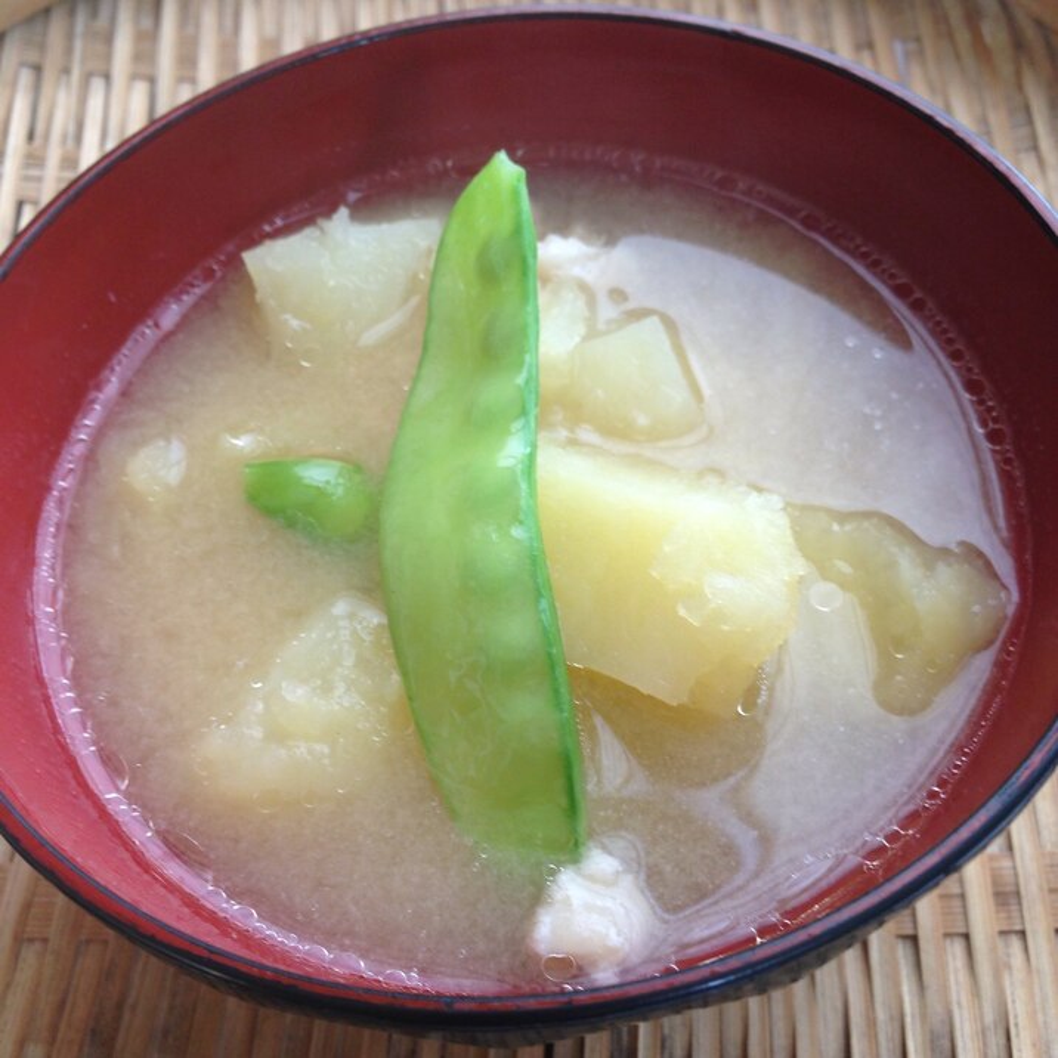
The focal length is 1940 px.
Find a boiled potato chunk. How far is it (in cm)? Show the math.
Location: (665, 574)
Edges: (538, 467), (766, 659)
Apparent size = √((766 − 538)² + (659 − 467)²) = 298 px
Physical size ≈ 3.0 cm
Depth = focal length × physical size / apparent size = 1940 × 3.0 / 298 = 19.5 cm
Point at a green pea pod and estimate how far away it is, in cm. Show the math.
Location: (480, 538)
Edges: (475, 178), (498, 845)
Apparent size = √((498 − 475)² + (845 − 178)²) = 667 px
Physical size ≈ 6.8 cm
Depth = focal length × physical size / apparent size = 1940 × 6.8 / 667 = 19.8 cm
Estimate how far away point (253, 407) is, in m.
0.229
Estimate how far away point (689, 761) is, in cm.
20.0
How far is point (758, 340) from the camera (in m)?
0.230
